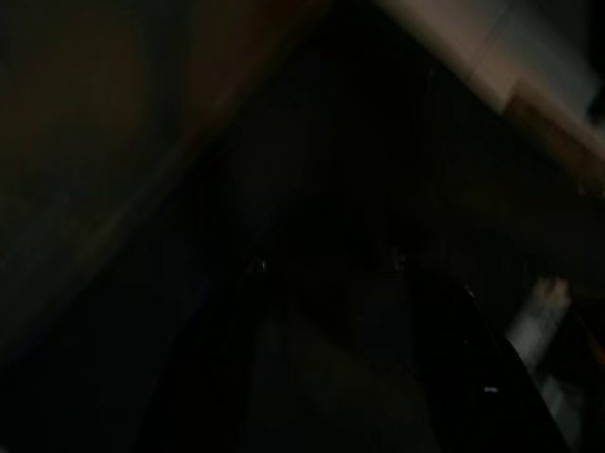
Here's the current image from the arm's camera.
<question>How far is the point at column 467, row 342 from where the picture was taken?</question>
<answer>7.7 centimeters</answer>
